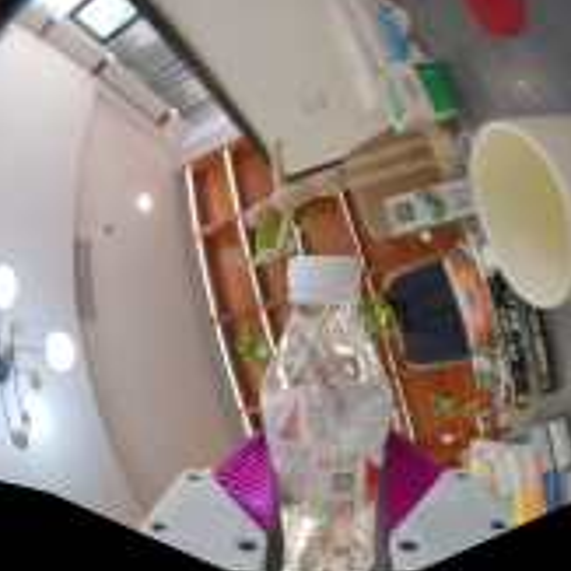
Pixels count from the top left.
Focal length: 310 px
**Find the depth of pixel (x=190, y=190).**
roughly 281.8 centimeters

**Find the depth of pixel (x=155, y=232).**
roughly 242.1 centimeters

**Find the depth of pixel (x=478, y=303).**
roughly 35.9 centimeters

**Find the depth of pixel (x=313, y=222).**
roughly 250.5 centimeters

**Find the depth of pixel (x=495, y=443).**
roughly 30.0 centimeters

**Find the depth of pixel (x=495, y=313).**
roughly 30.6 centimeters

